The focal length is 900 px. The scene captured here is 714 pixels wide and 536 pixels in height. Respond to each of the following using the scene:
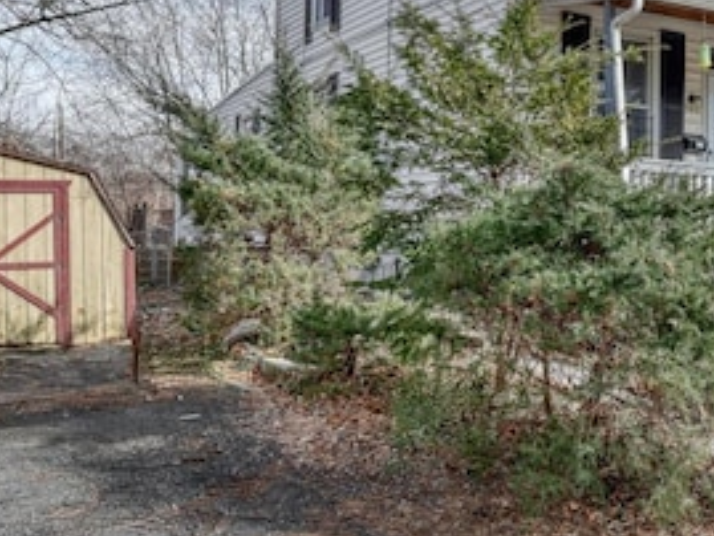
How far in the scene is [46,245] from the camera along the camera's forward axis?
34.8ft

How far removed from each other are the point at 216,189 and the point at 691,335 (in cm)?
543

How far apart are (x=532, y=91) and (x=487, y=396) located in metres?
2.01

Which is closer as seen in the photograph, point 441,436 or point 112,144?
point 441,436

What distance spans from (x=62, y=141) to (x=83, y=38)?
18.5 ft

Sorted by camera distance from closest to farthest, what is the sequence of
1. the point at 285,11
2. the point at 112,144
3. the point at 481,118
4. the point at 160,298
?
the point at 481,118 → the point at 160,298 → the point at 285,11 → the point at 112,144

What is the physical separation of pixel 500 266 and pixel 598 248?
0.42m

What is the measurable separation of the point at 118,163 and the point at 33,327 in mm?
16422

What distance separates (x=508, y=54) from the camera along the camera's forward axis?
522 centimetres

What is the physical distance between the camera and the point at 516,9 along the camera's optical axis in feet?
17.1

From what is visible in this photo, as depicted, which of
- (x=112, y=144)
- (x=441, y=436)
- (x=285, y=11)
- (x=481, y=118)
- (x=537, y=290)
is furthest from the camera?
(x=112, y=144)

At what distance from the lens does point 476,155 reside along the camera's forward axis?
5266mm

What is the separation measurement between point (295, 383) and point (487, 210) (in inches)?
148

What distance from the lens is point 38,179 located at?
10.6 meters

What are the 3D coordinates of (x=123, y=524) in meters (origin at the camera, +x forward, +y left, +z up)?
(4.54, 1.06, -1.17)

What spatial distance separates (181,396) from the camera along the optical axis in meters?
7.46

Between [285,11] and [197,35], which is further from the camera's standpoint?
[197,35]

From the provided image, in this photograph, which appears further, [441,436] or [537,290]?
[441,436]

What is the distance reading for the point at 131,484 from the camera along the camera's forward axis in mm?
5210

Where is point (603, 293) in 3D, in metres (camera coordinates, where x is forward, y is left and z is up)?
(3.43, -0.96, -0.10)

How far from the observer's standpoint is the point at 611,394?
364 cm

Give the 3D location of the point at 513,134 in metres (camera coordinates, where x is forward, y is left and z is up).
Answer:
(5.07, -0.91, 0.77)

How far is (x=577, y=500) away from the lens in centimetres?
409
